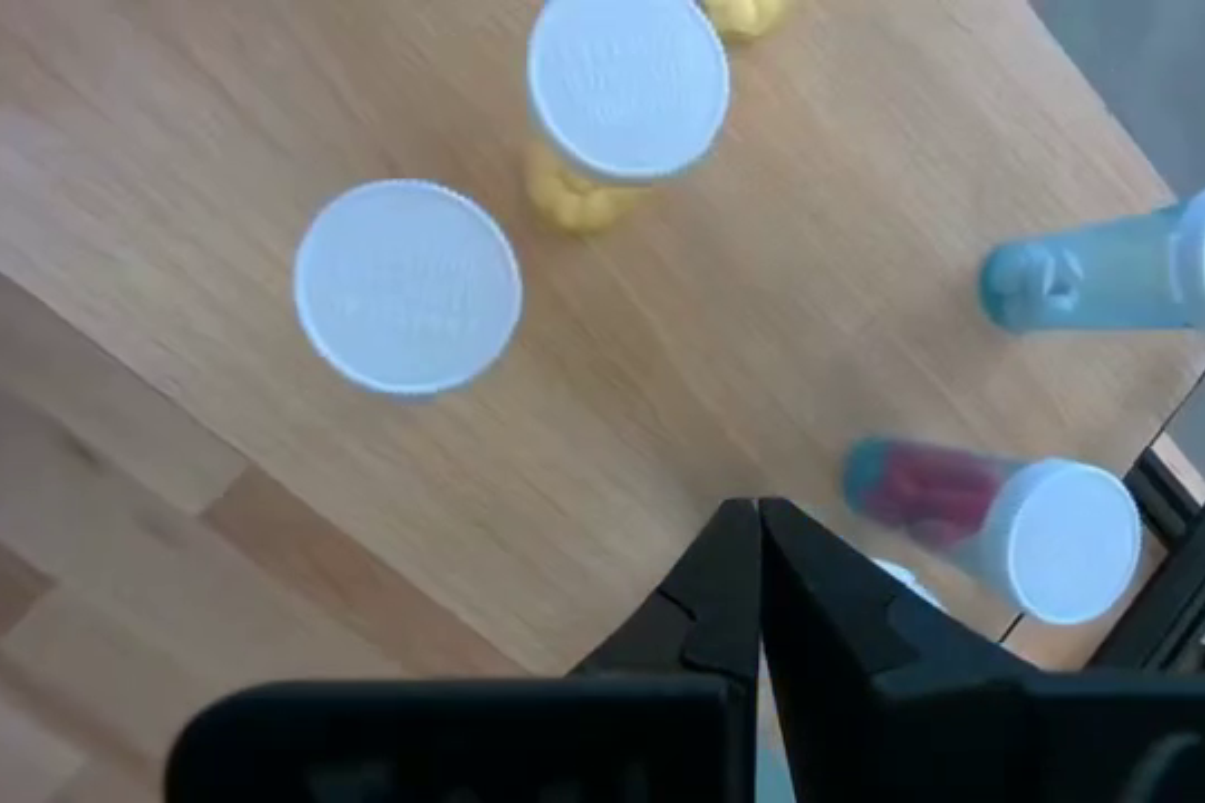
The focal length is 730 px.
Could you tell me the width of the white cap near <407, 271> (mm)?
Approximately 26 mm.
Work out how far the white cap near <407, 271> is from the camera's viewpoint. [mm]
Approximately 86 mm.
